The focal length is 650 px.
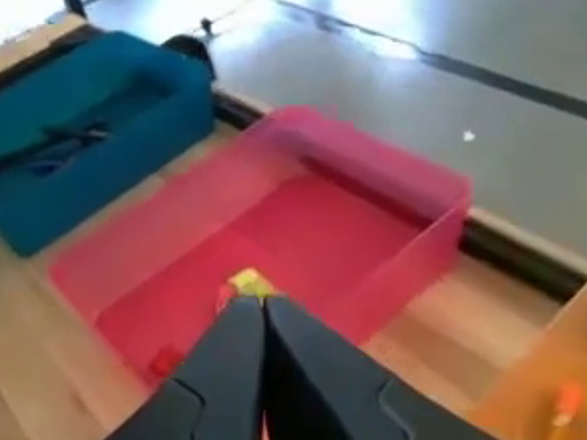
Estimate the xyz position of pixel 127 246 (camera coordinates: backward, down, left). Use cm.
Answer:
(-49.6, 2.0, 12.9)

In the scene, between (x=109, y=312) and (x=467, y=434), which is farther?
(x=109, y=312)

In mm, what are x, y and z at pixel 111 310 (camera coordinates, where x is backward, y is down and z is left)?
(-500, 71, 143)

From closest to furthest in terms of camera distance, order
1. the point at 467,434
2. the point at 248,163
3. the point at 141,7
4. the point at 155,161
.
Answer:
the point at 467,434 → the point at 248,163 → the point at 155,161 → the point at 141,7

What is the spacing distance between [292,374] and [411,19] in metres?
2.691

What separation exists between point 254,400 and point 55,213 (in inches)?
20.84

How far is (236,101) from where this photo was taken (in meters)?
0.664

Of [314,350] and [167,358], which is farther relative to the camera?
[167,358]

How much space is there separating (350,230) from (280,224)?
5.8 cm

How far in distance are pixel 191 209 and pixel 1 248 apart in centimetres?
19.3

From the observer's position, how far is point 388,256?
1.663ft

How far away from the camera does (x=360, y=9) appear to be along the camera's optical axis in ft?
8.969

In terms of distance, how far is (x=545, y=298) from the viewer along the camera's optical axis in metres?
0.465

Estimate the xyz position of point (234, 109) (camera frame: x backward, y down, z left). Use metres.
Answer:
(-0.664, -0.113, 0.062)

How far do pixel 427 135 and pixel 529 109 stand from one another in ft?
1.033

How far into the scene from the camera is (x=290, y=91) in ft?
7.714

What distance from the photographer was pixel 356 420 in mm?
67

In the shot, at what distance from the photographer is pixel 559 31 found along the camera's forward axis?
238.6 cm

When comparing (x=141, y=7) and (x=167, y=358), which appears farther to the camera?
(x=141, y=7)

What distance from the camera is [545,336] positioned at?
367 millimetres

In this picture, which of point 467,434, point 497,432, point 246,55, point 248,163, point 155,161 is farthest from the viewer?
point 246,55

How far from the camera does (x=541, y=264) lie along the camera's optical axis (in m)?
0.469

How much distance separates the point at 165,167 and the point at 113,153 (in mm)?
65
